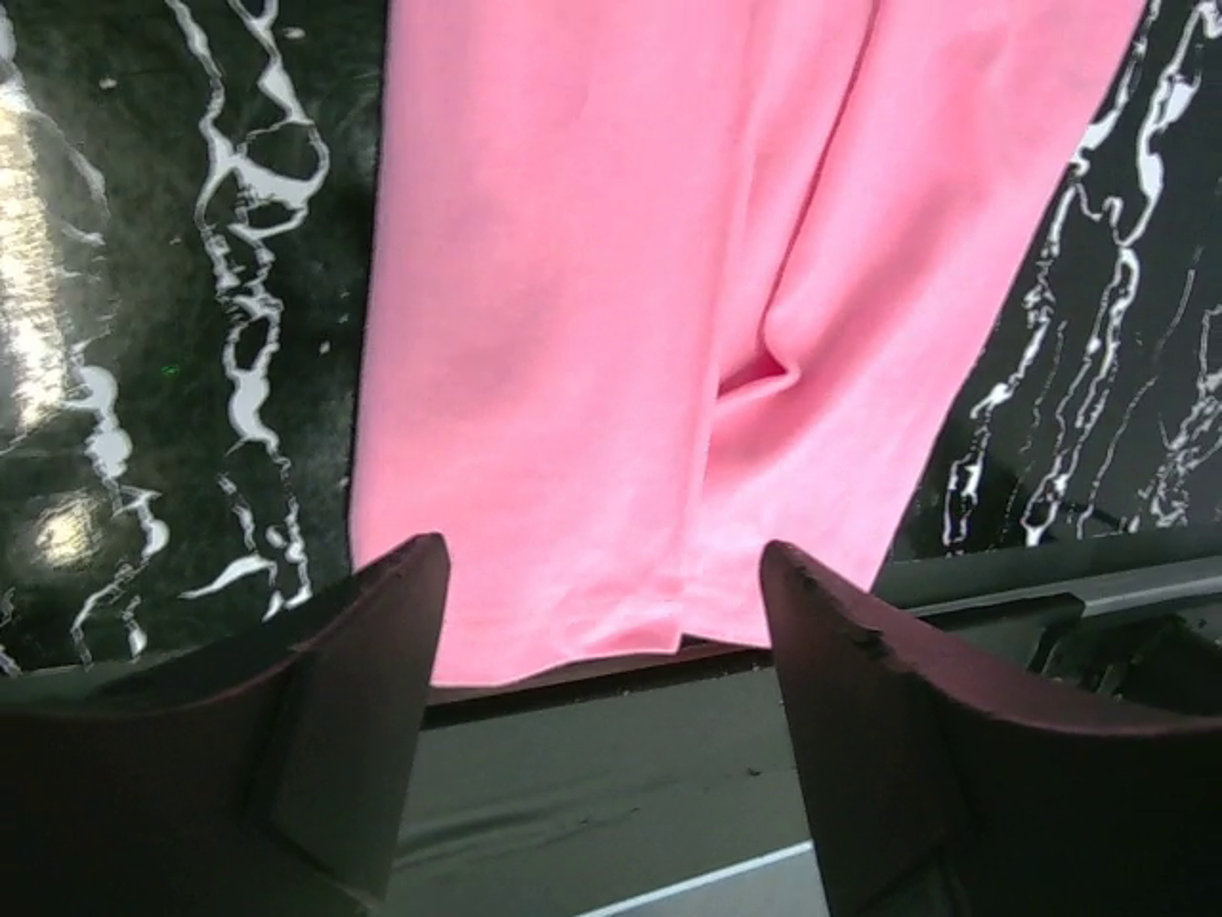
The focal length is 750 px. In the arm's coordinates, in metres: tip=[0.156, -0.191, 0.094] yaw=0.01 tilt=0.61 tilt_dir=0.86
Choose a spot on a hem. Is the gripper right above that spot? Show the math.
Hem: pixel (575, 631)
Going straight down, the gripper lands at: (498, 434)
Error right in the image ≈ 0.020 m
Error up in the image ≈ -0.068 m
Image right, in the arm's axes = (cos(yaw), sin(yaw)) = (cos(0.01), sin(0.01)) = (1.000, 0.010)
Image up, in the arm's axes = (-sin(yaw), cos(yaw)) = (-0.010, 1.000)
Move = error right * image right + error up * image up = 0.020 * (1.000, 0.010) + (-0.068) * (-0.010, 1.000) = (0.021, -0.068) m
New position = tip + move = (0.156, -0.191) + (0.021, -0.068) = (0.177, -0.259) m
Length of the move = sqrt(0.021^2 + (-0.068)^2) = 0.071 m
Lined up (within 0.02 m)? 0.071 >= 0.02, so no
